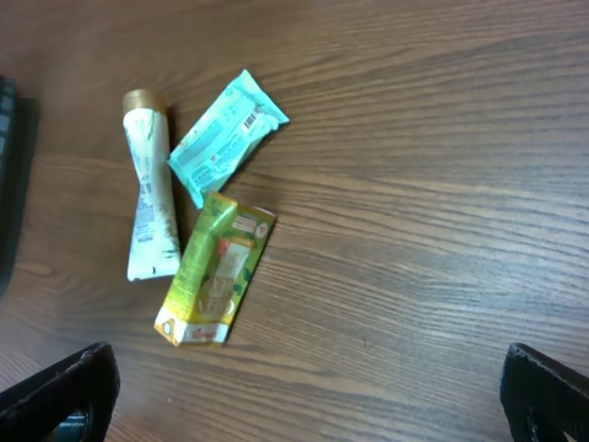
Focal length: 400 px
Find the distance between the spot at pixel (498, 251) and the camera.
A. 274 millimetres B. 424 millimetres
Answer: A
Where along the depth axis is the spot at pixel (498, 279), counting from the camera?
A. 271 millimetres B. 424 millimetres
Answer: A
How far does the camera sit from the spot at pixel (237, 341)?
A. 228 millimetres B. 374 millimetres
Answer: B
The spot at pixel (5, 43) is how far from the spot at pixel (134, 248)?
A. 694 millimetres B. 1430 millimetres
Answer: A
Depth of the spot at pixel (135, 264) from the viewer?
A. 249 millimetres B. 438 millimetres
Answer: B
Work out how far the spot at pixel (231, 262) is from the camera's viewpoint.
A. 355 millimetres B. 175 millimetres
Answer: A
